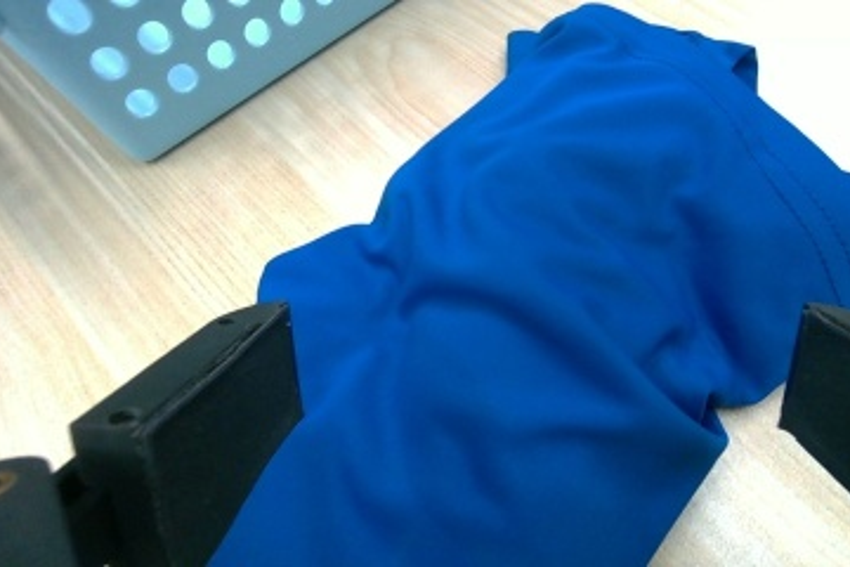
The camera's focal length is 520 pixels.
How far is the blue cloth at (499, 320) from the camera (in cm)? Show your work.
Physical size ≈ 11.3 cm
Edges: (382, 200), (682, 508)
Apparent size = √((682 - 382)² + (508 - 200)²) = 430 px
Distance from the camera = focal length · physical size / apparent size = 520 · 11.3 / 430 = 13.7 cm
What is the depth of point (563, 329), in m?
0.115
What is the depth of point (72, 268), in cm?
16.3
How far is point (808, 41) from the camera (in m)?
0.203
